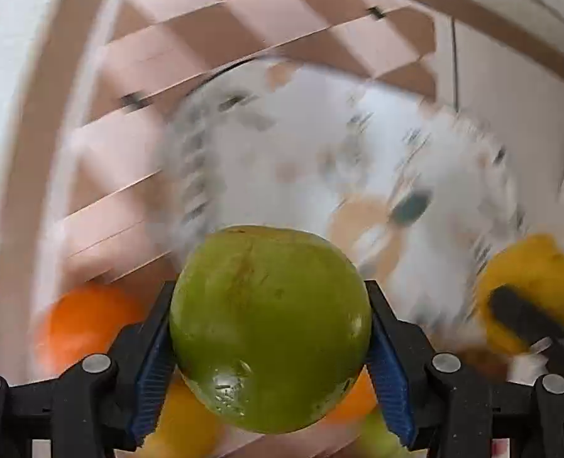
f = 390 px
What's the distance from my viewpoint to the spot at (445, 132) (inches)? 11.3 inches
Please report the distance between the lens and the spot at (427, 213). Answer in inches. 11.3 inches
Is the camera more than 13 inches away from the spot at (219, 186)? no
